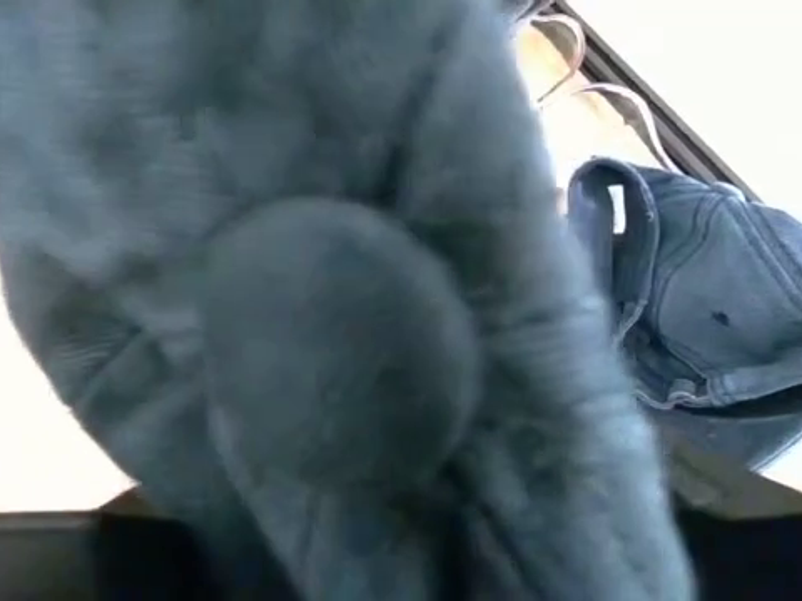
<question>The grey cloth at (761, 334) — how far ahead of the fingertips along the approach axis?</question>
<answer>15.4 centimeters</answer>
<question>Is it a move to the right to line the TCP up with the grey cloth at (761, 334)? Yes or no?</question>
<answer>yes</answer>
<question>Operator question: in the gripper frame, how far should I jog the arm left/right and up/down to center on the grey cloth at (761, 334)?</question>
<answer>right: 18.4 centimeters / down: 5.5 centimeters</answer>
